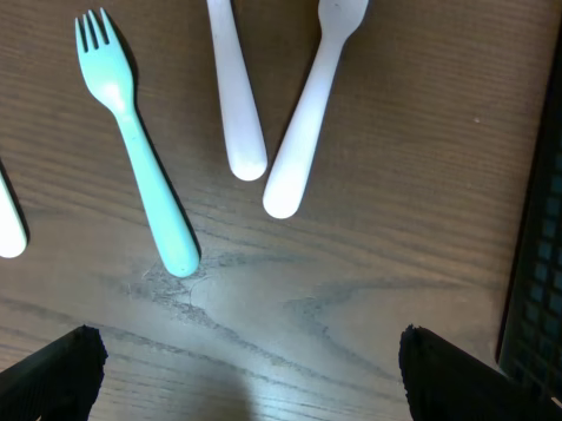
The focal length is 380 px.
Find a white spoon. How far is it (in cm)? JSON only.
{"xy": [281, 189], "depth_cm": 22.4}
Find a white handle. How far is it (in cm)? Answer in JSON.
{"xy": [243, 135], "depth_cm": 21.6}
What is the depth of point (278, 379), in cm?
25.2
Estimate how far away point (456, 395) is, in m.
0.07
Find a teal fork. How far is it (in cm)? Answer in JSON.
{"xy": [105, 66], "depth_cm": 20.7}
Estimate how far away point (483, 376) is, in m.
0.07
